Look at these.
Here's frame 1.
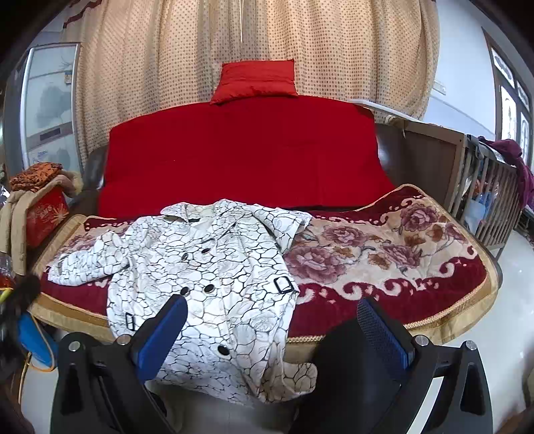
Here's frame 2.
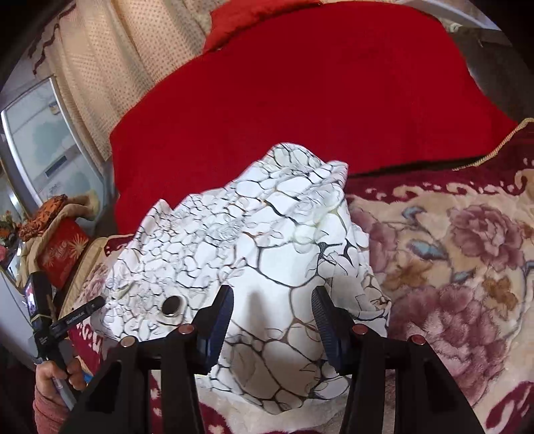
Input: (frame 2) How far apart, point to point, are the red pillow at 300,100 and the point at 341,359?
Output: About 18.9 in.
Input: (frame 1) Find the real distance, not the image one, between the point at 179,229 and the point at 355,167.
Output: Somewhere around 28.3 in.
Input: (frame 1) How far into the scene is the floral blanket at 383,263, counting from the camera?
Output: Roughly 19.3 in.
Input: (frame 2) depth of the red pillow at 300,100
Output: The red pillow at 300,100 sits about 15.4 in away.
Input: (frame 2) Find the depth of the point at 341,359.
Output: Estimated at 2.5 in.
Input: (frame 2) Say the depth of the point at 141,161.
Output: About 24.5 in from the camera.
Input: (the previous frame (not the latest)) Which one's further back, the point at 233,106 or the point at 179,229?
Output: The point at 233,106.
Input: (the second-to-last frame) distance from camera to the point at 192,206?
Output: It's roughly 27.5 in from the lens.
